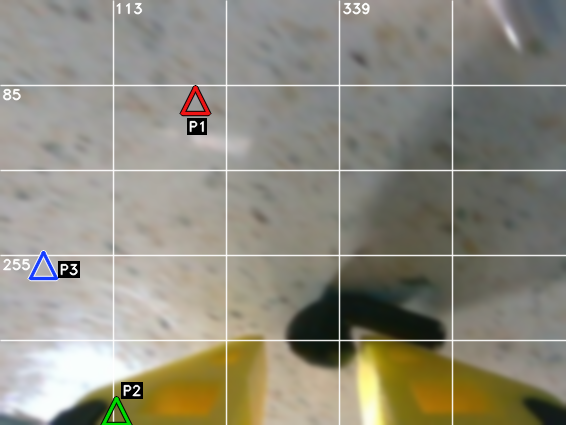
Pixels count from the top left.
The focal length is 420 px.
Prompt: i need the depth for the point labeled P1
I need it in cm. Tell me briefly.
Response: I'd estimate 7.4 cm.

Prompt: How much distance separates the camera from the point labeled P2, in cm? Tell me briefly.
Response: Approximately 6.3 cm.

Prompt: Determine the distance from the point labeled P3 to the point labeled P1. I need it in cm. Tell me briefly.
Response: About 6.6 cm apart.

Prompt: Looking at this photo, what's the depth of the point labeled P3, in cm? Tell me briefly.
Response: Its depth is about 10.9 cm.

